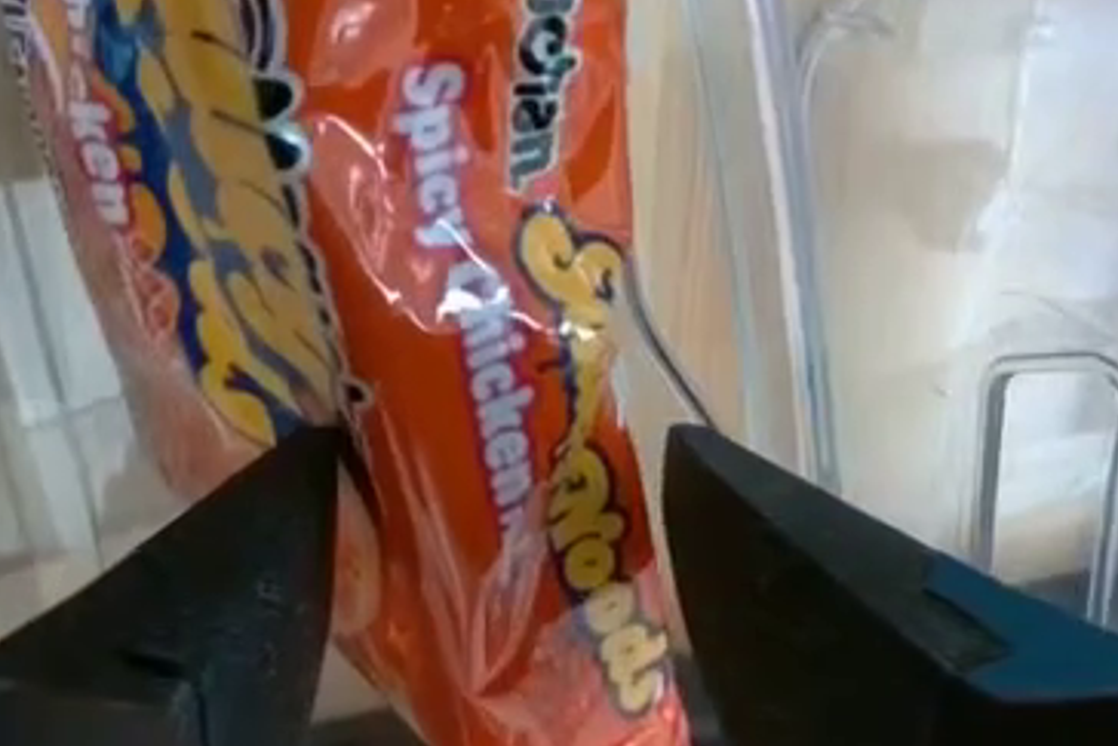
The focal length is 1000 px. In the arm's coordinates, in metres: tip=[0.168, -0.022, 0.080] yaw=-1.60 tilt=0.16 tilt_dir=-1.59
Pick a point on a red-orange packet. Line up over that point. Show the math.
Red-orange packet: at (468, 317)
Spot straight below the gripper: (525, 486)
Error right in the image ≈ -0.010 m
Error up in the image ≈ 0.025 m
Image right, in the arm's axes = (cos(yaw), sin(yaw)) = (cos(-1.60), sin(-1.60)) = (-0.029, -1.000)
Image up, in the arm's axes = (-sin(yaw), cos(yaw)) = (1.000, -0.029)
Move = error right * image right + error up * image up = -0.010 * (-0.029, -1.000) + 0.025 * (1.000, -0.029) = (0.025, 0.009) m
New position = tip + move = (0.168, -0.022) + (0.025, 0.009) = (0.193, -0.013) m
Length of the move = sqrt(0.025^2 + 0.009^2) = 0.027 m
Lined up to begin with (within 0.02 m)? 0.027 >= 0.02, so no
